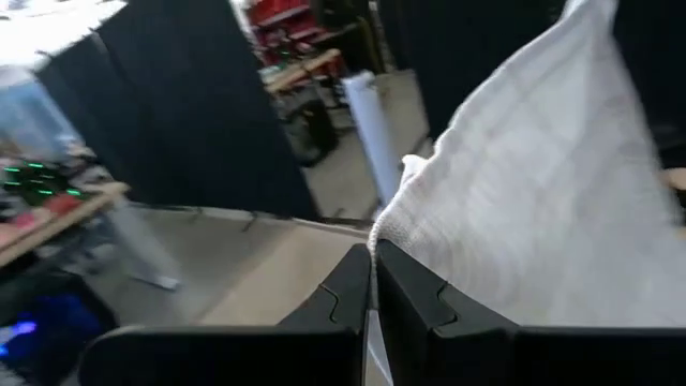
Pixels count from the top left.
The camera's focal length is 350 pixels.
### In the actual world, pixel (370, 109) is how far from pixel (456, 327)? Report lengths in centimeters. Reply in plain English.
My estimate is 204cm.

### I want to know how far pixel (523, 181) is from the camera. Report lengths in centimeters. Reply in plain English.
18cm, roughly.

### Estimate depth: pixel (456, 327). Report lengths in centimeters. Reply in plain English.
Estimated at 6cm.

